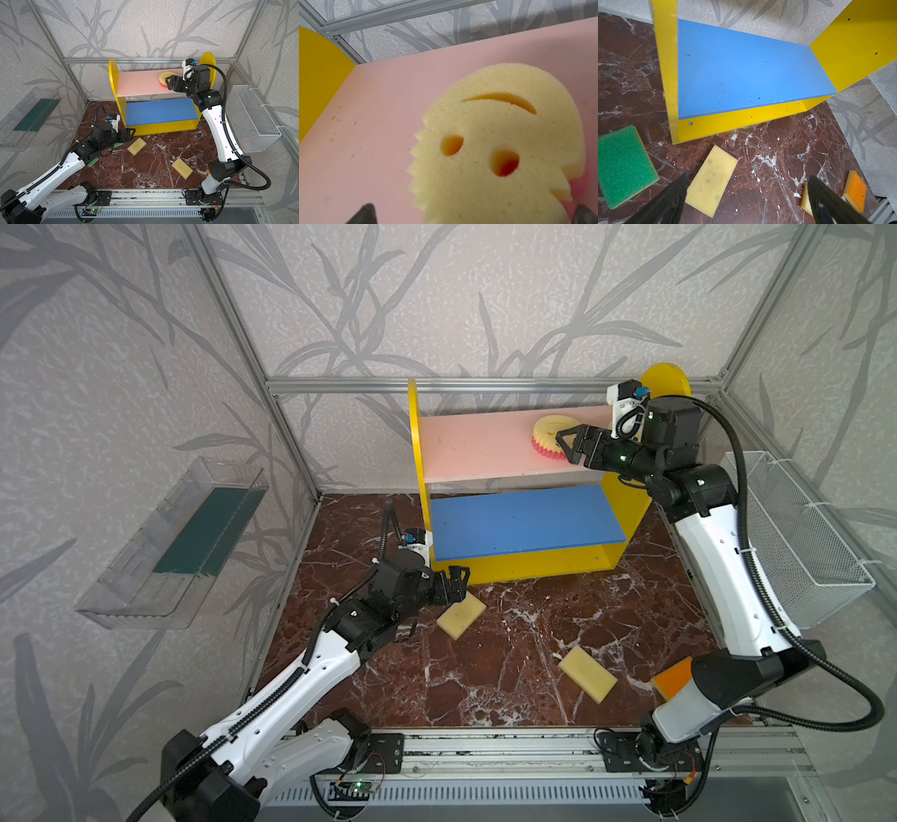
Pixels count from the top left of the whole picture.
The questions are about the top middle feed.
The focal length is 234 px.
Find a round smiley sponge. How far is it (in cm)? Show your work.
Position in the image: (499, 145)
Endpoints: (417, 143), (569, 183)
Size in the image = sqrt((569 - 417)^2 + (183 - 143)^2) = 157 px
Real size ≈ 7.8 cm
Depth = focal length * real size / size in the image = 234 * 7.8 / 157 = 11.6 cm
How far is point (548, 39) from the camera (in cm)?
21.3
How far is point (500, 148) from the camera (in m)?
0.11
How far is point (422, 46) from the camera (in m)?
0.64
